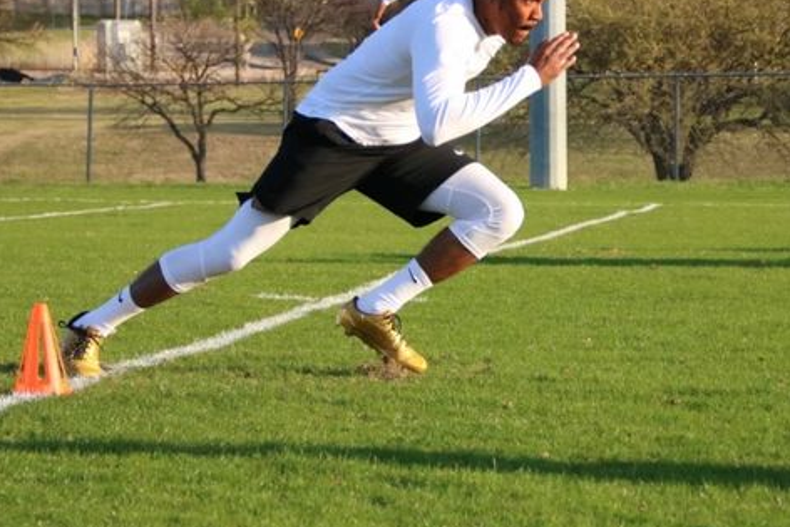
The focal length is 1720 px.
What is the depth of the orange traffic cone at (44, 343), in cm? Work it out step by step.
Edge pixels: (34, 303), (59, 395)
Actual span ≈ 38.2 cm
Apparent span = sqrt((59 - 34)^2 + (395 - 303)^2) = 95 px
Depth = focal length * actual span / apparent span = 1720 * 38.2 / 95 = 691.6 cm
